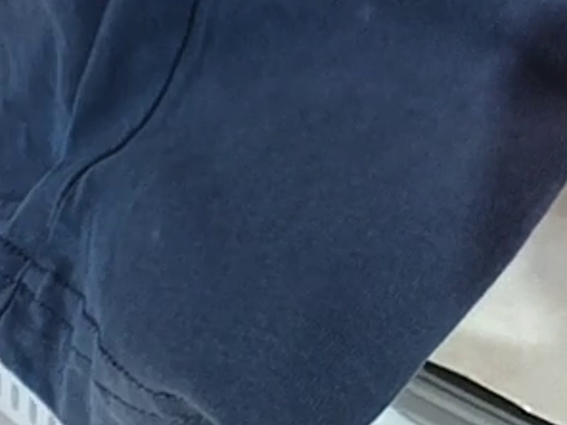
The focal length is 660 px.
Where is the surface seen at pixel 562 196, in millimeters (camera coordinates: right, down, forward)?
(61, -2, 134)

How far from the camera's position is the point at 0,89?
17.9cm

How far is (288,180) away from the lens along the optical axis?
12.9cm

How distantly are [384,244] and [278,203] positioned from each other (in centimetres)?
2.2

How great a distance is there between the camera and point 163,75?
0.152 m

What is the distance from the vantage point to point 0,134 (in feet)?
0.593

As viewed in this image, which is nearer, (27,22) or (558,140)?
(558,140)

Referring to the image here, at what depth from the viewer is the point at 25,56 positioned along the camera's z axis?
0.172 m

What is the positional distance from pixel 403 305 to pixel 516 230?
0.030m

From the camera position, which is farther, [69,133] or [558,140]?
[69,133]

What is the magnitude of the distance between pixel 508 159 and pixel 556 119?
0.043ft

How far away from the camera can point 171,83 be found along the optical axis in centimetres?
15.2

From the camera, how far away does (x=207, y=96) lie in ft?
0.481

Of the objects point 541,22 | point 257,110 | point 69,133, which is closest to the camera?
point 541,22

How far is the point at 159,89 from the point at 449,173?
0.237 ft

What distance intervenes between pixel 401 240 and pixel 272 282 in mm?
25

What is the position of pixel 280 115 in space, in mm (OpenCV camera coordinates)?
(-1, -20, 135)

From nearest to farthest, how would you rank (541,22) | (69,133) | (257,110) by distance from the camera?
(541,22) → (257,110) → (69,133)

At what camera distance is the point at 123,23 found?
145 millimetres

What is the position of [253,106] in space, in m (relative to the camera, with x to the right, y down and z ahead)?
(-0.006, -0.023, 0.140)

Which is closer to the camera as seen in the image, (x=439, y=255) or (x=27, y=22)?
(x=439, y=255)

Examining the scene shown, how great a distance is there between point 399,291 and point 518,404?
0.223ft

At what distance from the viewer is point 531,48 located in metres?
0.118
